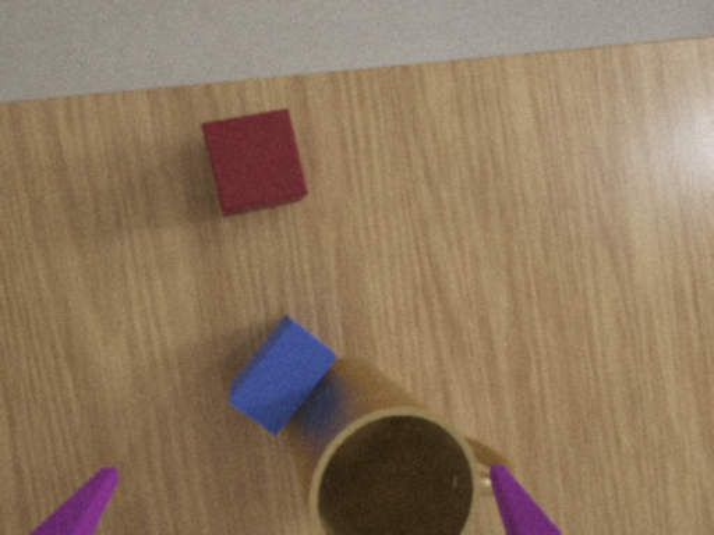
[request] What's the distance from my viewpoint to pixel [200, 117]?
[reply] 12 inches
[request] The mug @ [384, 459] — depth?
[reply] 12 inches
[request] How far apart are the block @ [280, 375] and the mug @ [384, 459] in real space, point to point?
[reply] 3 inches
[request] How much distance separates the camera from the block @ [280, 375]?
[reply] 11 inches
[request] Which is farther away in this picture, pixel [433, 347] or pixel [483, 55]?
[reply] pixel [483, 55]
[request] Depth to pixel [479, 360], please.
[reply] 13 inches
